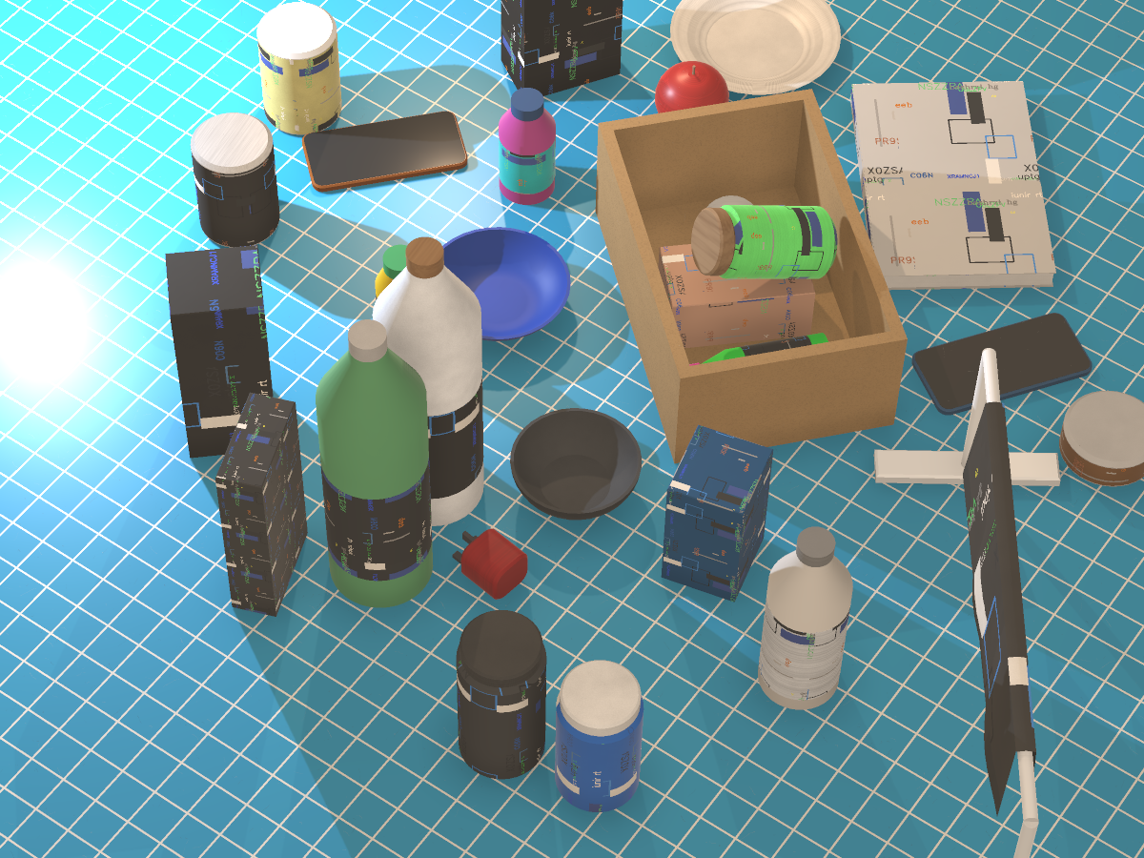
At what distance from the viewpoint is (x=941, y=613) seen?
2.590 meters

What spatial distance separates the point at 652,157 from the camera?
2.800 metres

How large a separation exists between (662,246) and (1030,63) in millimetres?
435

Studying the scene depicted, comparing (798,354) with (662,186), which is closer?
(798,354)

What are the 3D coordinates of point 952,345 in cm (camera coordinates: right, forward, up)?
(34.2, 275.6, 7.5)

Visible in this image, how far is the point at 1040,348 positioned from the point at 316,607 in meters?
0.695

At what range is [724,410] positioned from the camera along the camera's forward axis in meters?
2.637

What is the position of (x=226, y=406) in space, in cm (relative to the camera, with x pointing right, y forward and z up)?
(-29.6, 262.7, 1.9)

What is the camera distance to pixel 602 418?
8.752 feet

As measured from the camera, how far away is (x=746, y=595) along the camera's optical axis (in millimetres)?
2599

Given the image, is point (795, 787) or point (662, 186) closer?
point (795, 787)

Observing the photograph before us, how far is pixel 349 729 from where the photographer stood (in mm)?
2512

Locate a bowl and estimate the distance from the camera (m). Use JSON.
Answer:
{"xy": [576, 463], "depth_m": 2.675}

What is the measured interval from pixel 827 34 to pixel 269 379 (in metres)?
0.716

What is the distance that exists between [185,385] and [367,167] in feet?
1.229

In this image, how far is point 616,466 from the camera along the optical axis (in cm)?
266.8

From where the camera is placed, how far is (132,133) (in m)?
2.909

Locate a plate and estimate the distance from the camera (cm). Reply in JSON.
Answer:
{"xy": [758, 41], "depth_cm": 299.0}

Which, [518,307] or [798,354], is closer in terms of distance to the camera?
[798,354]
